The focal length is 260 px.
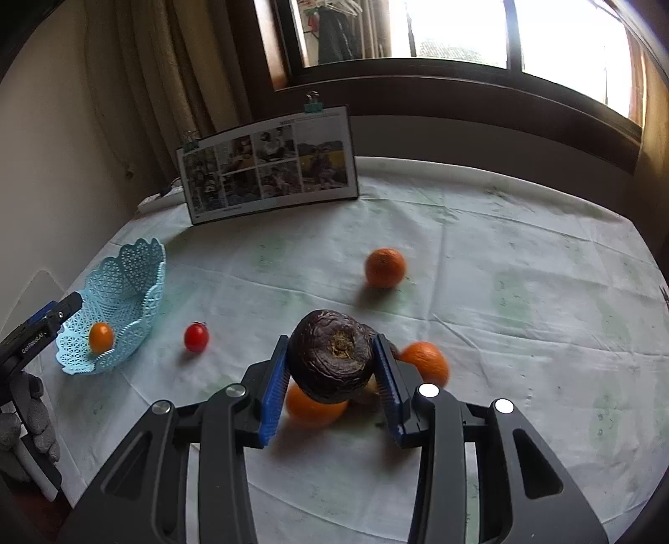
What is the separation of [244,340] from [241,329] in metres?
0.014

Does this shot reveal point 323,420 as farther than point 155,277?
No

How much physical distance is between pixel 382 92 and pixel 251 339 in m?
0.668

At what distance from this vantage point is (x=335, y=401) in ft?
0.324

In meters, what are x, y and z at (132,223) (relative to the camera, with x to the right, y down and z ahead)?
(-0.508, -0.134, 0.501)

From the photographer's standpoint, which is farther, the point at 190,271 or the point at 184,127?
the point at 184,127

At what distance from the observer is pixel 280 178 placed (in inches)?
14.25

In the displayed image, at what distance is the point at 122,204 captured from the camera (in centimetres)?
68.0

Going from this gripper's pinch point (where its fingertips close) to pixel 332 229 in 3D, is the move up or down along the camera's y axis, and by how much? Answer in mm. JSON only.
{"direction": "up", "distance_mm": 95}

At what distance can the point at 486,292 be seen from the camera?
0.215 meters

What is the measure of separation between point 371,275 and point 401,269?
0.028 m

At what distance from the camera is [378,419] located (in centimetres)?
15.7

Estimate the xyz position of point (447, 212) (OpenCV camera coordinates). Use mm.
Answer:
(153, -84, 311)

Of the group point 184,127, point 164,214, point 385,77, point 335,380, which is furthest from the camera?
point 184,127

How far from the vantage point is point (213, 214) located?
393 mm

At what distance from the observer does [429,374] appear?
0.145 metres

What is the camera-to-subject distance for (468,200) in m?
0.326

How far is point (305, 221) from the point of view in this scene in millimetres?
344

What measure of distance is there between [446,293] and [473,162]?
0.530 m

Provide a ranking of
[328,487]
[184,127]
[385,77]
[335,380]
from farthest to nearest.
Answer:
[184,127] → [385,77] → [328,487] → [335,380]

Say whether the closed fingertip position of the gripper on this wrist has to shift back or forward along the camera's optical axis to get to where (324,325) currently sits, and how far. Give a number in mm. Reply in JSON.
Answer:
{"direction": "back", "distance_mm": 21}

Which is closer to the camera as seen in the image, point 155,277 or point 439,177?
point 155,277

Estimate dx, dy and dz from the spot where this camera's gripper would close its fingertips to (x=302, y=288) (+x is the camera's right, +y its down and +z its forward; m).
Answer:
(-0.031, -0.023, 0.127)

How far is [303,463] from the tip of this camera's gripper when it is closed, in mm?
94

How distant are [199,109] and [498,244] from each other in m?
0.878

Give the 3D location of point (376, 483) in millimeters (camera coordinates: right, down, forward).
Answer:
(29, 134, 124)

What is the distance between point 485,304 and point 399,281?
0.085 m
